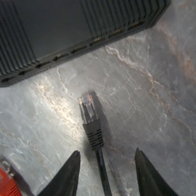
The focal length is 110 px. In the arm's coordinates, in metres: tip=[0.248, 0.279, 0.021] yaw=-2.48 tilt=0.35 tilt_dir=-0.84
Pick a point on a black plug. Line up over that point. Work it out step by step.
Black plug: pixel (89, 110)
Going straight down, the gripper lands at: (106, 148)
Error right in the image ≈ -0.014 m
Error up in the image ≈ 0.037 m
Image right, in the arm's axes = (cos(yaw), sin(yaw)) = (cos(-2.48), sin(-2.48)) = (-0.789, -0.614)
Image up, in the arm's axes = (-sin(yaw), cos(yaw)) = (0.614, -0.789)
Move = error right × image right + error up × image up = -0.014 × (-0.789, -0.614) + 0.037 × (0.614, -0.789) = (0.034, -0.021) m
New position = tip + move = (0.248, 0.279) + (0.034, -0.021) = (0.282, 0.258) m
Distance to move = √(0.034² + (-0.021)²) = 0.040 m
Lined up to begin with (within 0.02 m)? 0.040 ≥ 0.02, so no
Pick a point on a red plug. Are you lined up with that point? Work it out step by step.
Red plug: pixel (1, 179)
Going straight down, the gripper lands at: (106, 148)
Error right in the image ≈ -0.098 m
Error up in the image ≈ -0.025 m
Image right, in the arm's axes = (cos(yaw), sin(yaw)) = (cos(-2.48), sin(-2.48)) = (-0.789, -0.614)
Image up, in the arm's axes = (-sin(yaw), cos(yaw)) = (0.614, -0.789)
Move = error right × image right + error up × image up = -0.098 × (-0.789, -0.614) + (-0.025) × (0.614, -0.789) = (0.062, 0.080) m
New position = tip + move = (0.248, 0.279) + (0.062, 0.080) = (0.310, 0.359) m
Distance to move = √(0.062² + 0.080²) = 0.101 m
Lined up (within 0.02 m)? 0.101 ≥ 0.02, so no
